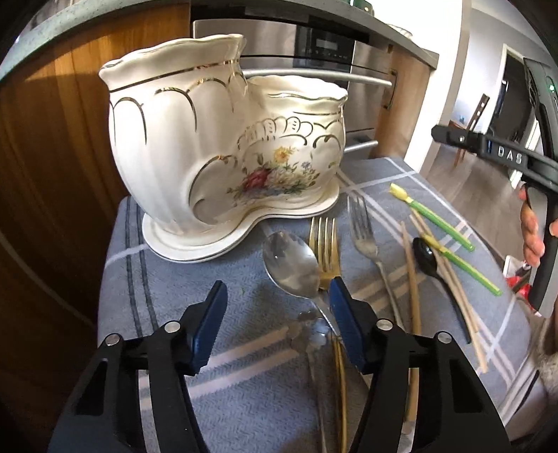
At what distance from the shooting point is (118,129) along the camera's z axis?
78 mm

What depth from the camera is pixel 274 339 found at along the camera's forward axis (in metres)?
0.129

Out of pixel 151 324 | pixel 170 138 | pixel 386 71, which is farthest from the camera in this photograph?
pixel 386 71

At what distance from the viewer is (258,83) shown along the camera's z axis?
0.475 ft

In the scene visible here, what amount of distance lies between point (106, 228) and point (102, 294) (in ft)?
0.891

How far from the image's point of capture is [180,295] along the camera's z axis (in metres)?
0.144

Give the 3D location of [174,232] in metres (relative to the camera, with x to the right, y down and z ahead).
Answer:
(-0.074, 0.004, 0.141)

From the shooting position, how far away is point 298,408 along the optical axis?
97 millimetres

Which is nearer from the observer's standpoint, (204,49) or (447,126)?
(204,49)

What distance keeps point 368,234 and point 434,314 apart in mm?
100

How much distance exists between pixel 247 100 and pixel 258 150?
0.102 ft

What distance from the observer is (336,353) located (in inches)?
4.81

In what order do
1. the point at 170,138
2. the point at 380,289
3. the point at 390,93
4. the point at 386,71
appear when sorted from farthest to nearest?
1. the point at 390,93
2. the point at 386,71
3. the point at 380,289
4. the point at 170,138

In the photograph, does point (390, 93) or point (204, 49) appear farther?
point (390, 93)

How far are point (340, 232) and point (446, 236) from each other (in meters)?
0.141

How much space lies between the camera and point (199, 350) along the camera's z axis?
2.65 inches

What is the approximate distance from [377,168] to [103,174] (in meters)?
0.439

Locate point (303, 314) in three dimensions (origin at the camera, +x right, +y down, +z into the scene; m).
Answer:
(0.017, 0.061, 0.142)

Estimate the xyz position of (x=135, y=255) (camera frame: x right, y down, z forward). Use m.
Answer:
(-0.130, 0.025, 0.164)

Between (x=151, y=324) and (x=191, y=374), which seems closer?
(x=191, y=374)

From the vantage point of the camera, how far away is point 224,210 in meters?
0.137

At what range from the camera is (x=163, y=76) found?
67mm

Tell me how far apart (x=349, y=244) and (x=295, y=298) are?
7.4 centimetres
